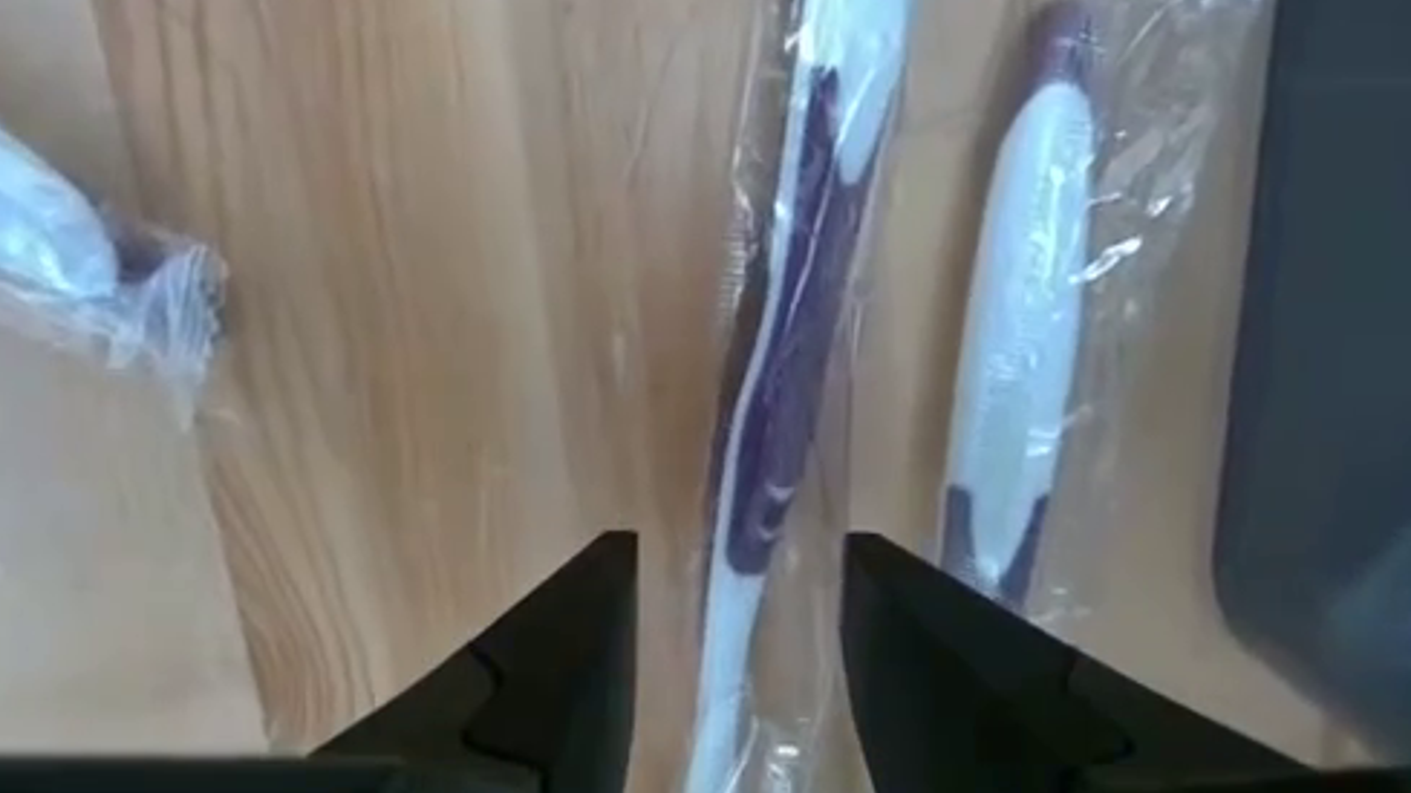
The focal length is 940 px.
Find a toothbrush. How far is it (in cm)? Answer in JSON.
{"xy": [1020, 347], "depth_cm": 11.8}
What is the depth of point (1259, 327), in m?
0.126
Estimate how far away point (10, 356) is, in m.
0.106
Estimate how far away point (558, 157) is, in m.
0.110
